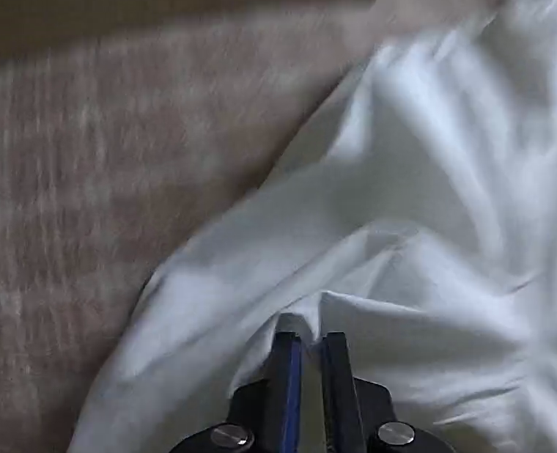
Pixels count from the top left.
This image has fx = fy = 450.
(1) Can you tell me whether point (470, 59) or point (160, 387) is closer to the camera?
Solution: Point (160, 387).
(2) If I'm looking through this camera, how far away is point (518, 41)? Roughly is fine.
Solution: 187 millimetres.
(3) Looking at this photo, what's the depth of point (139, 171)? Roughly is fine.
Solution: 154 millimetres.
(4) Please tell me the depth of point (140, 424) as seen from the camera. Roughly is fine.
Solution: 121 millimetres.
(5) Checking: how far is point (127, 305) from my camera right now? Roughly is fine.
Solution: 138 millimetres.
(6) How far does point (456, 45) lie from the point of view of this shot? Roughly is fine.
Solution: 190 millimetres.
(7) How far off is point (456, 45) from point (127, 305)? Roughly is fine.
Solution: 180 millimetres.
